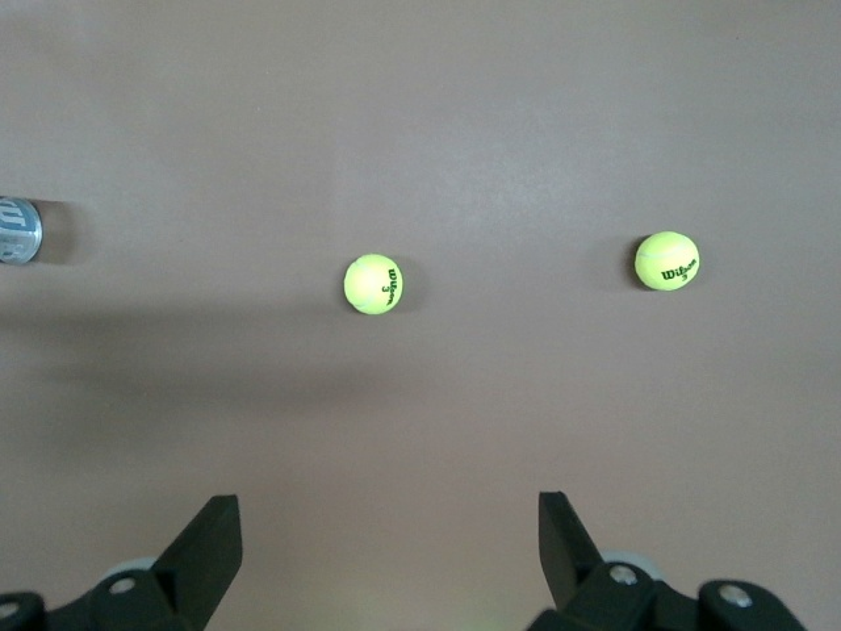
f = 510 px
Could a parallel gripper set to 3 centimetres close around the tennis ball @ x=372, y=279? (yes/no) no
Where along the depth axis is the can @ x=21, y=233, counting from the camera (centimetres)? 56.1 centimetres
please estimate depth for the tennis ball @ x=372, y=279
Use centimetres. 55.7 centimetres
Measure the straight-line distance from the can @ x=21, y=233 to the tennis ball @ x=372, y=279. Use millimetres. 396 millimetres
